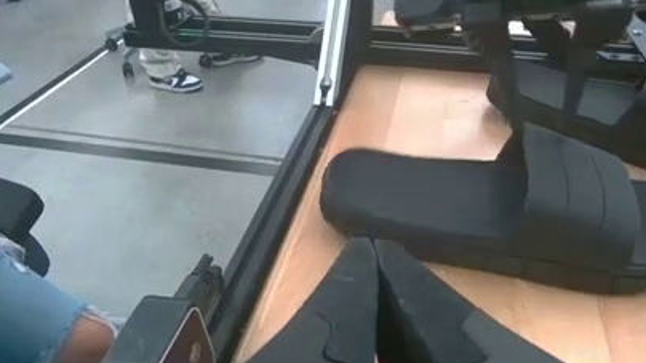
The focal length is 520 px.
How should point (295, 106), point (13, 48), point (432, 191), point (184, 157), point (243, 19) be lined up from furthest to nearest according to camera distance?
point (13, 48) > point (295, 106) > point (184, 157) > point (243, 19) > point (432, 191)

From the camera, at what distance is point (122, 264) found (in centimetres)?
149.2

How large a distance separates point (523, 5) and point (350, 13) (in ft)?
0.813

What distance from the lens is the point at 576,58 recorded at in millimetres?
320

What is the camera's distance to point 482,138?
446 millimetres

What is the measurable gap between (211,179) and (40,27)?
199.9 cm

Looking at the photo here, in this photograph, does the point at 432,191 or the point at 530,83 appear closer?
the point at 432,191

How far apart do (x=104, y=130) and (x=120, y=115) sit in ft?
0.420

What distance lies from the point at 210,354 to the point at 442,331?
20.3 cm

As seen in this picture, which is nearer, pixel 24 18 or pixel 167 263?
pixel 167 263

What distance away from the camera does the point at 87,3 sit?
3397mm

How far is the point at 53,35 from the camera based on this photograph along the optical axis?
2937mm

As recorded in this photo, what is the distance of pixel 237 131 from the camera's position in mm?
2097

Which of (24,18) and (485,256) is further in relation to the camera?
(24,18)

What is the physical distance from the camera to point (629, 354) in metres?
0.268

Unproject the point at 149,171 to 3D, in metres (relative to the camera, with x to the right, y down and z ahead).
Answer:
(-0.630, -0.035, 1.883)

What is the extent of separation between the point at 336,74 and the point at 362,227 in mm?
232

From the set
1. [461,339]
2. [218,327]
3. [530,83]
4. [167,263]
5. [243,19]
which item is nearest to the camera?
[461,339]

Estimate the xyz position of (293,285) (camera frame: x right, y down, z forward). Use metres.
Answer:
(-0.018, 0.064, 0.317)

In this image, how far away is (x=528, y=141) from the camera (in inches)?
12.46

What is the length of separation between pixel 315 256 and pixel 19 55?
2970 millimetres

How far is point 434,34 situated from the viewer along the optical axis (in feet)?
1.841

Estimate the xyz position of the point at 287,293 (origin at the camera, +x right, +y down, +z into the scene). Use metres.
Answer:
(-0.022, 0.067, 0.312)
